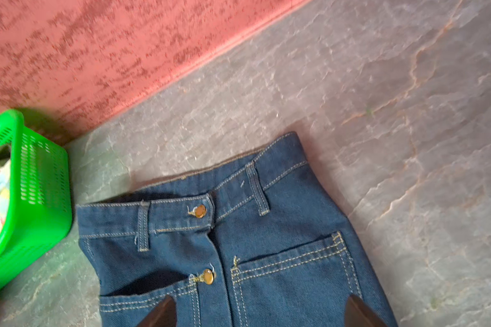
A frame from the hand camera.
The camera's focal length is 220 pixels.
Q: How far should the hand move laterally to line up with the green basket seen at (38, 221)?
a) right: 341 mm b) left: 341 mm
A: b)
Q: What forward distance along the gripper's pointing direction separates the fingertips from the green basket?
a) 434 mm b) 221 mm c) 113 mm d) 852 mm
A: b)
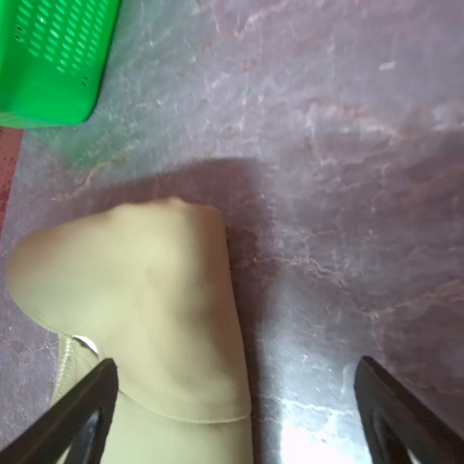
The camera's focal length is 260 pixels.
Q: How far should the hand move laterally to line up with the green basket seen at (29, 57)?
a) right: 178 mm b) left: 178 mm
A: b)
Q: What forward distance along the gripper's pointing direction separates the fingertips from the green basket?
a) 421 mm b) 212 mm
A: b)
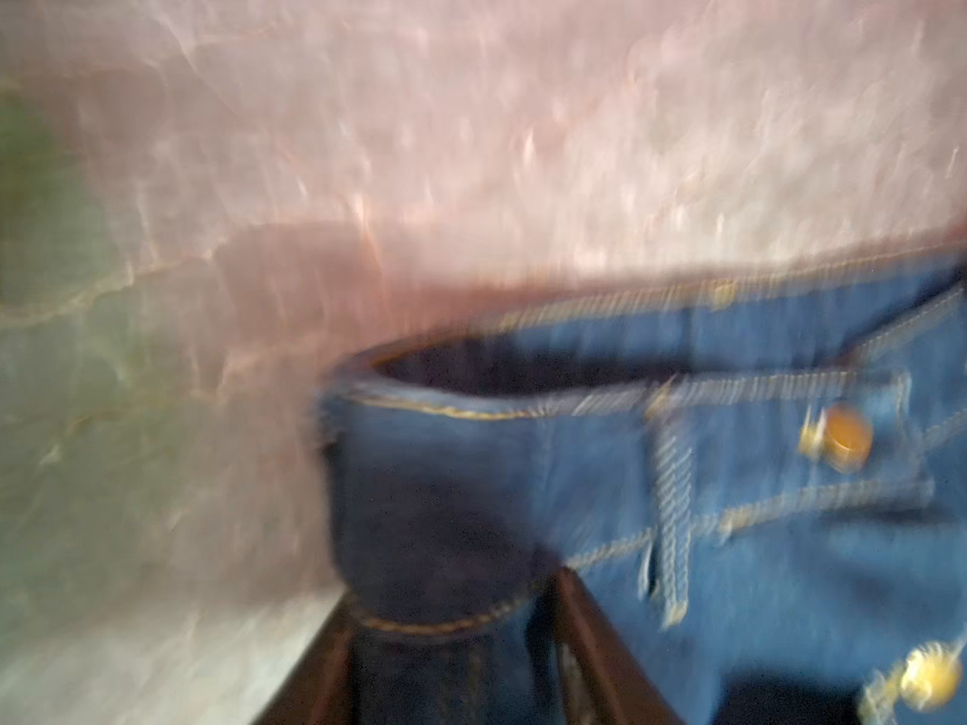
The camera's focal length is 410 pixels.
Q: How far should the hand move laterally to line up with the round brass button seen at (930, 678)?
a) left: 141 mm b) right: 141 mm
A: b)
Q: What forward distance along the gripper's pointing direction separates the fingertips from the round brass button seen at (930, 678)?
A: 6 mm
